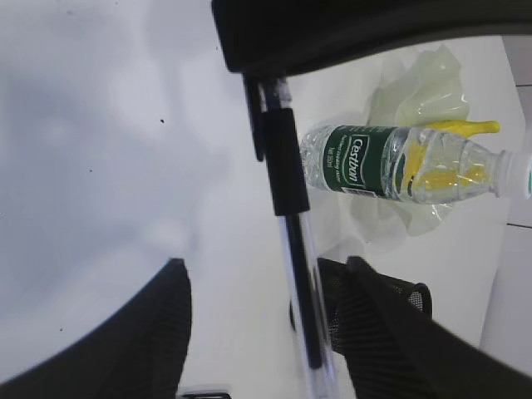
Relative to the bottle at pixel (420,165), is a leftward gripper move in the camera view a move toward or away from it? away from
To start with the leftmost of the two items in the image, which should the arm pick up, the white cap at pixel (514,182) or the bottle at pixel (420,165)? the bottle
